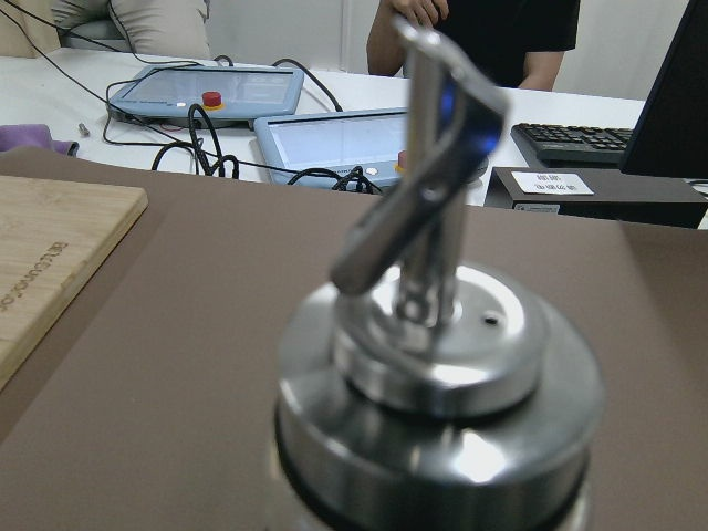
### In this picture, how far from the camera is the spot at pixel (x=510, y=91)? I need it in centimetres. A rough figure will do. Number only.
103

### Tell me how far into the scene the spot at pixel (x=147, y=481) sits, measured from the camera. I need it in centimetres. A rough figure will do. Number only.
24

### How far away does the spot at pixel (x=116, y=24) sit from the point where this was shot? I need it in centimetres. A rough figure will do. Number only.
132

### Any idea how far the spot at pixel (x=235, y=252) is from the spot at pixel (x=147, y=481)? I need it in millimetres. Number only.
180

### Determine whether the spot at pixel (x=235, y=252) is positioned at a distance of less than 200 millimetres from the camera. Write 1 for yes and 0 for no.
0

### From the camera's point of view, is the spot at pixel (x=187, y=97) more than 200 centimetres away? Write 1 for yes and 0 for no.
0

